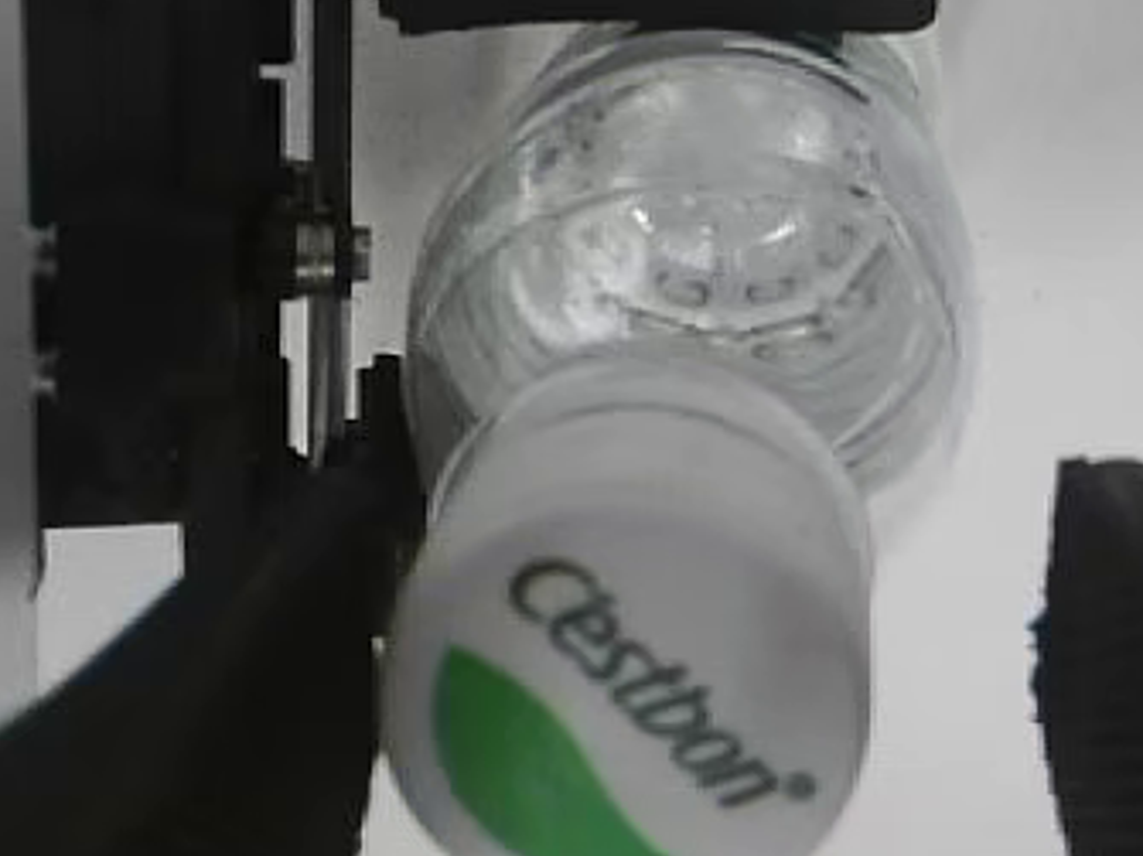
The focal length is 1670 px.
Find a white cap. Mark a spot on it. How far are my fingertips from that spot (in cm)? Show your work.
Where the fingertips would meet: at (716, 593), depth ≈ 12.1 cm
White cap: at (629, 636), depth ≈ 10.3 cm
Forward = object depth - fingertip depth = 10.3 - 12.1 = -1.8 cm
Right of the fingertips ≈ -0.5 cm
Down from the fingertips ≈ -0.1 cm
Distance = √(forward² + right² + down²) = √((-1.8)² + (-0.5)² + (-0.1)²) = 1.9 cm
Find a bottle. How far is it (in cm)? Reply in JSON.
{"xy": [643, 711], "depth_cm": 10.4}
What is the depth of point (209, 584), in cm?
9.9
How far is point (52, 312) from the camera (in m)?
0.163
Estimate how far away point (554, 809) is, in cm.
10.6
